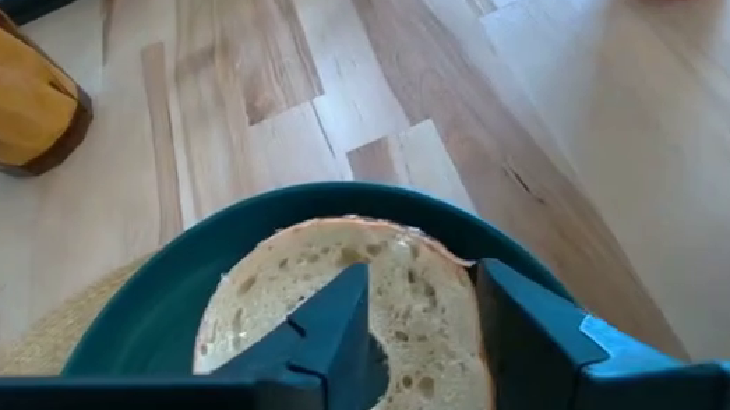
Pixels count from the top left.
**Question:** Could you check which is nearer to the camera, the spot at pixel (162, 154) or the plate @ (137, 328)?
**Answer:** the plate @ (137, 328)

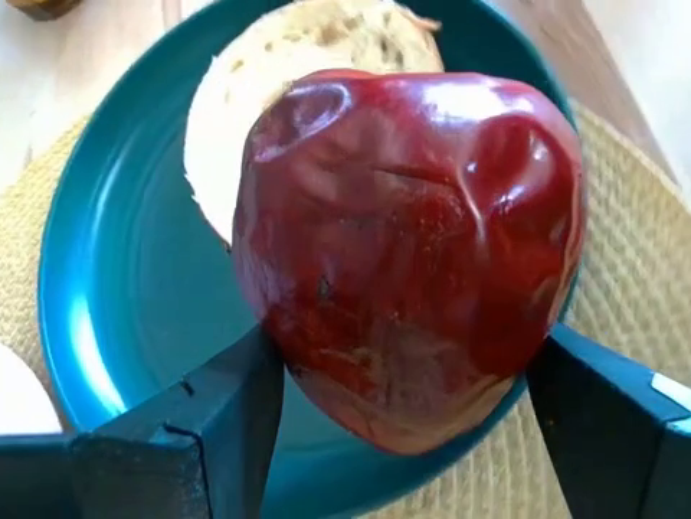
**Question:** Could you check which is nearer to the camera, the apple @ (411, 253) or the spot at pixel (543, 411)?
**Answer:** the apple @ (411, 253)

